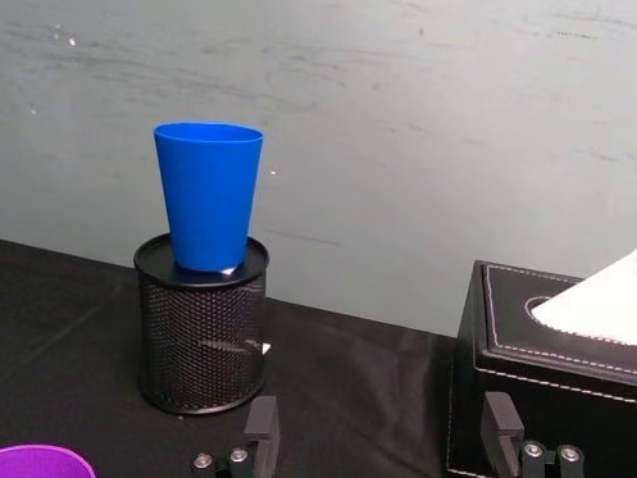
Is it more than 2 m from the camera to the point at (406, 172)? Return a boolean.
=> false
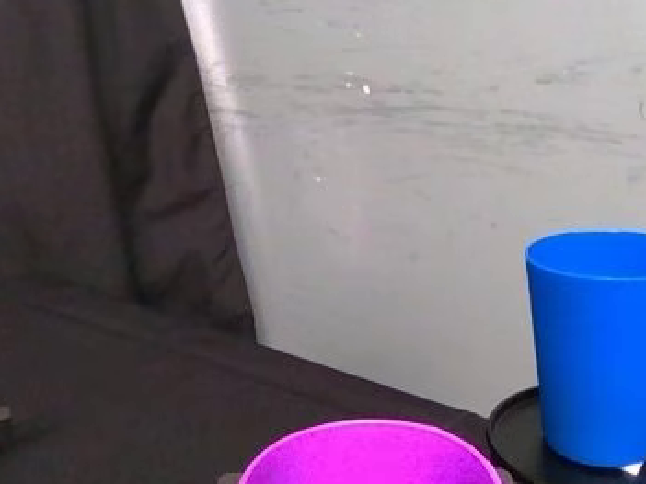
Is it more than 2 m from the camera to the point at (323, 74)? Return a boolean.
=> false
